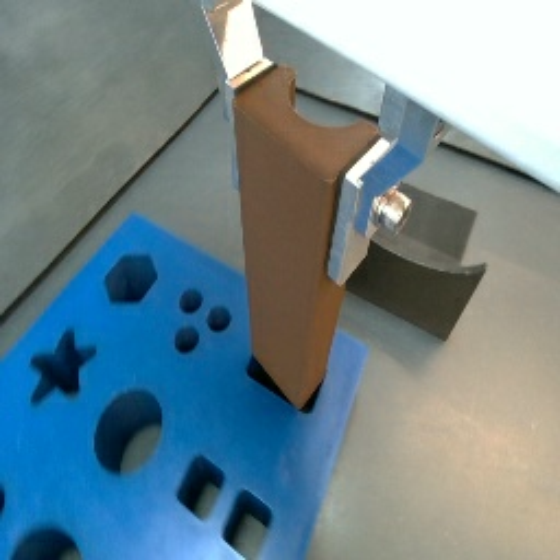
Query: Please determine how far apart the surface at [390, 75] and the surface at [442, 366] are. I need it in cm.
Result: Roughly 26.8 cm.
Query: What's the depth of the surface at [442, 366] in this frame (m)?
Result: Maybe 0.298 m.
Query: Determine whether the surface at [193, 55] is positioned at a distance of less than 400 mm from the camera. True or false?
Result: False
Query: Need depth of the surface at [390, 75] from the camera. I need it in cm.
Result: The depth is 7.7 cm.
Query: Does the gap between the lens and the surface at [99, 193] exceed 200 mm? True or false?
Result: True
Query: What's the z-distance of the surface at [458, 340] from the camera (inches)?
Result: Close to 12.2 in.
